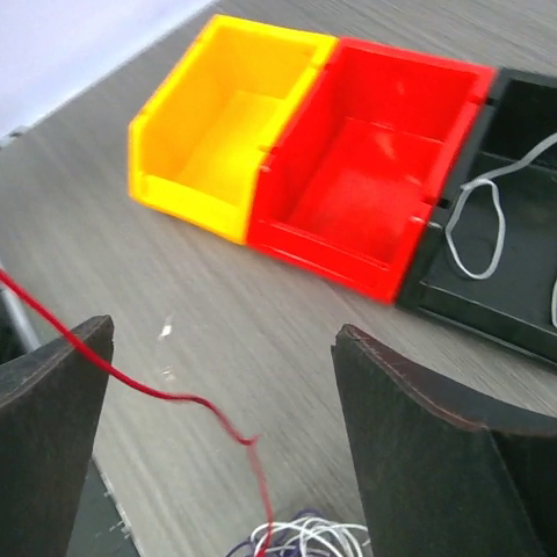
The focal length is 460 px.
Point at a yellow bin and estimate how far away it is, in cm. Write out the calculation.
Position in the image: (202, 136)
Edge pixels: (172, 215), (261, 23)
Size in the image = sqrt((261 - 172)^2 + (215 - 23)^2) = 212 px
Actual size: about 18.4 cm
Depth = focal length * actual size / size in the image = 460 * 18.4 / 212 = 39.9 cm
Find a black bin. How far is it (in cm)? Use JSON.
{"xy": [518, 281], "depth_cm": 32.6}
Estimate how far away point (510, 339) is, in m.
0.283
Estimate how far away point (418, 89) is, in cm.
35.5
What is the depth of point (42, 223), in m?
0.455
